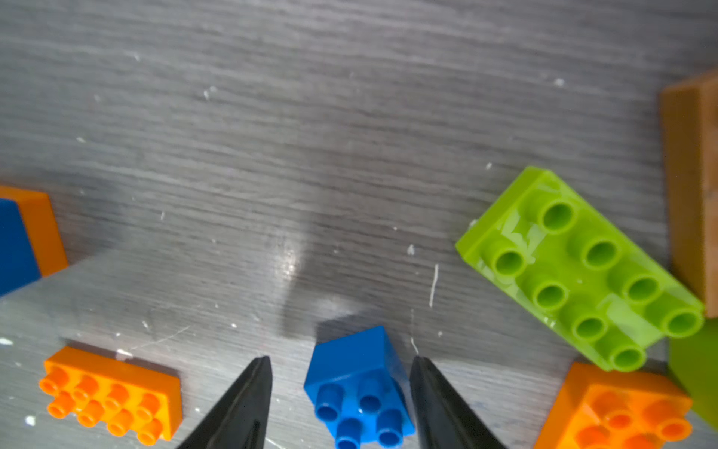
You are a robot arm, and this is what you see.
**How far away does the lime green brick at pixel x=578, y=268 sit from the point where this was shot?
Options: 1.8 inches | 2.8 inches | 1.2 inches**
2.8 inches

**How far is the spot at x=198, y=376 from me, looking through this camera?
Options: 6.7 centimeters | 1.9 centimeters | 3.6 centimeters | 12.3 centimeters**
12.3 centimeters

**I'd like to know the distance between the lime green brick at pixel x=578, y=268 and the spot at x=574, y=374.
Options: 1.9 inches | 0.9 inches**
1.9 inches

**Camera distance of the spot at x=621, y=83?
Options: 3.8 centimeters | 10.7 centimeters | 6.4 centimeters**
6.4 centimeters

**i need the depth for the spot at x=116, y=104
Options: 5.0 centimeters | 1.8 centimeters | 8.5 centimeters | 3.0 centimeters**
8.5 centimeters

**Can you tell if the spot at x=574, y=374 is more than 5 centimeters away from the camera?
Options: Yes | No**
Yes

